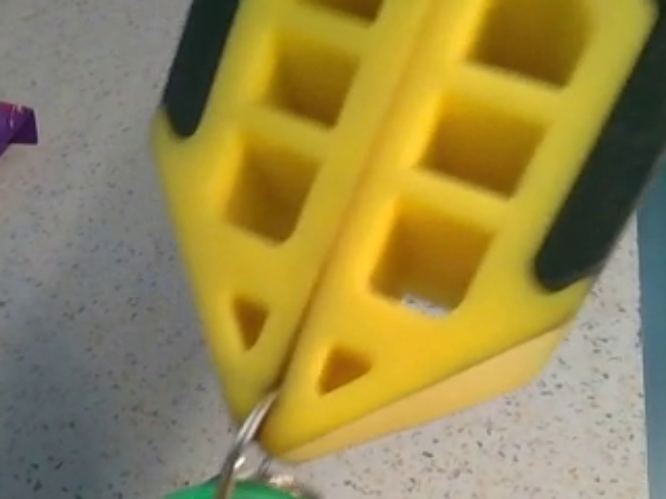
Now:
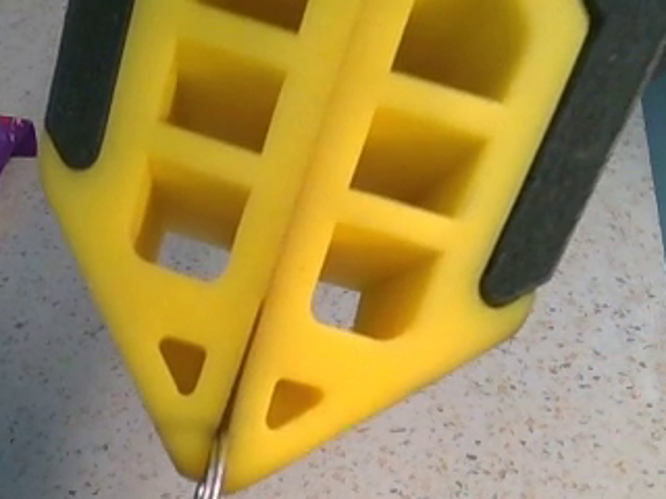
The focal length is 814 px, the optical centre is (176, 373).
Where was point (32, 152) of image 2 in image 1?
[31, 140]
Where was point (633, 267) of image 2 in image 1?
[607, 281]
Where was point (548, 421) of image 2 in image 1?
[507, 424]
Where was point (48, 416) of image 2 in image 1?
[20, 392]
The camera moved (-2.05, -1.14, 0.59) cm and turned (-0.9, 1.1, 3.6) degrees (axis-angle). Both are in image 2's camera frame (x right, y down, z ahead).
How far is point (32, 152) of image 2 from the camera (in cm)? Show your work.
Same point in image 1: (31, 140)
Lens distortion: small
Without the rotation = (31, 140) rotated by (0.9, -1.1, -3.6) degrees = (-1, 135)
Disparity in x = -1 − 32 = -33 px
Pixels from centre = -1 − 176 = -177 px
Depth = (focal length × move right − pixels from centre × move ahead) ÷ disparity = (814 × (-2.05) − (-177) × 0.59) ÷ (-33) = (-1668.7 − (-104.43)) ÷ (-33) = -1564.27 ÷ (-33) = 47.4 cm
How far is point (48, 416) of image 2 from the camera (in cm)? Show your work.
Same point in image 1: (20, 392)
Lens distortion: small
Without the rotation = (20, 392) rotated by (0.9, -1.1, -3.6) degrees = (5, 390)
Disparity in x = 5 − 48 = -43 px
Pixels from centre = 5 − 176 = -171 px
Depth = (focal length × move right − pixels from centre × move ahead) ÷ disparity = (814 × (-2.05) − (-171) × 0.59) ÷ (-43) = (-1668.7 − (-100.89)) ÷ (-43) = -1567.81 ÷ (-43) = 36.5 cm
